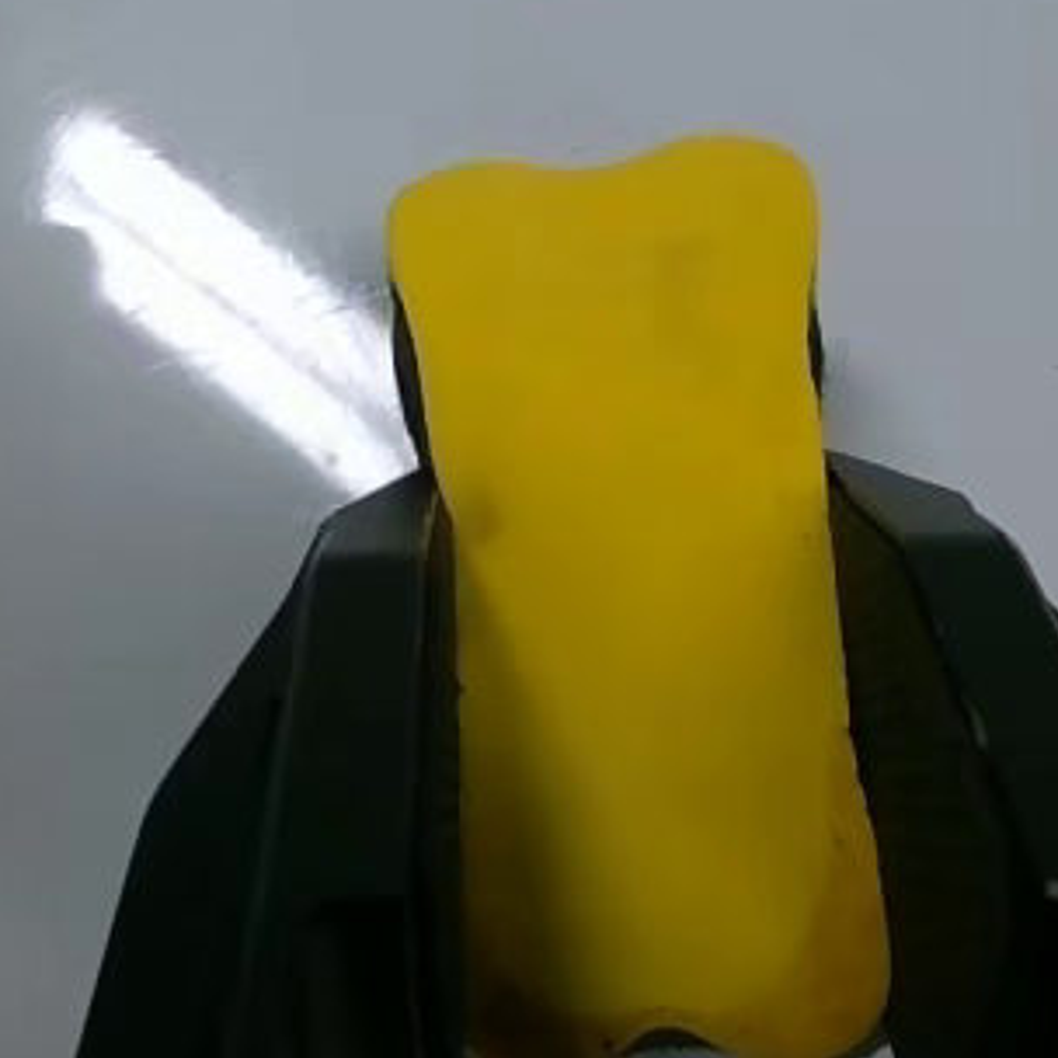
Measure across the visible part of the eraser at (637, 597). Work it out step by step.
True size: about 6.2 cm
Edges: (596, 168), (681, 1038)
Apparent size = sqrt((681 - 596)^2 + (1038 - 168)^2) = 874 px
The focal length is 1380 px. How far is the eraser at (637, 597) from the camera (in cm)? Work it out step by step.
Depth = focal length * true size / apparent size = 1380 * 6.2 / 874 = 9.8 cm
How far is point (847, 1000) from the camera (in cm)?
8.4
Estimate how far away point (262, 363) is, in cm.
13.5
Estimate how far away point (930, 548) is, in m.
0.081
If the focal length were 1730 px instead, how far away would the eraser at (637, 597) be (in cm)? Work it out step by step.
Depth = focal length * true size / apparent size = 1730 * 6.2 / 874 = 12.3 cm
